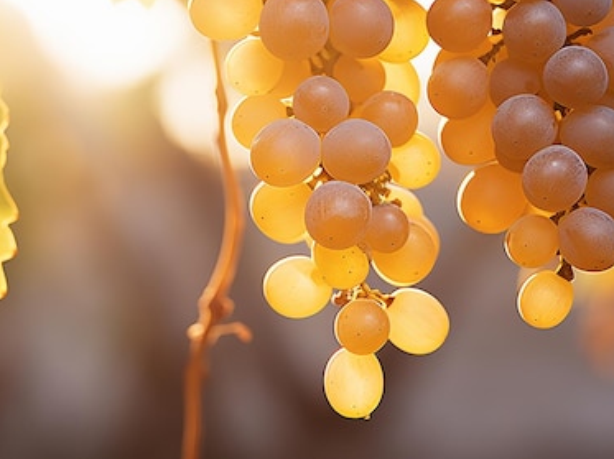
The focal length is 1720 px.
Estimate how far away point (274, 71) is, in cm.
41.1
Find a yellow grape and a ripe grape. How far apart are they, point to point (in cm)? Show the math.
Yellow grape: at (223, 7), depth ≈ 40.4 cm
Ripe grape: at (285, 152), depth ≈ 38.3 cm
Offset in the image plane ≈ 3.7 cm
Depth offset = 40.4 - 38.3 = 2.1 cm
Straight-line distance = √(offset in the image plane² + depth offset²) = √(3.7² + 2.1²) = 4.3 cm
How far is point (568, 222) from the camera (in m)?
0.39
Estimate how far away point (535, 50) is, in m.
0.39
